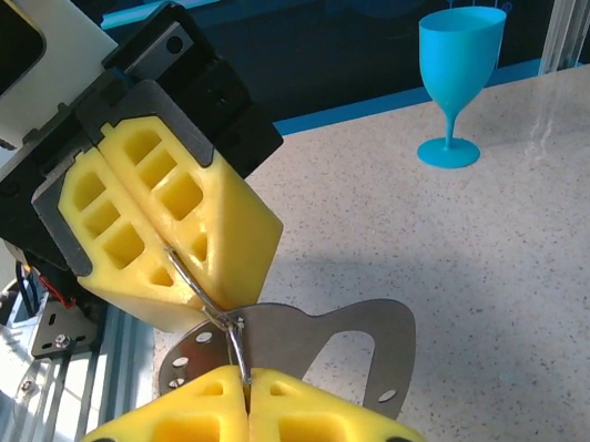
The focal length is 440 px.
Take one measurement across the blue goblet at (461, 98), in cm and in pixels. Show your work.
Real span ≈ 18.3 cm
Opposite edges: (461, 166), (463, 7)
Apparent span = √((463 − 461)² + (166 − 7)²) = 159 px
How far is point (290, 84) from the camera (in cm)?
71.5
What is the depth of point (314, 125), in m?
0.711
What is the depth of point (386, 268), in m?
0.435
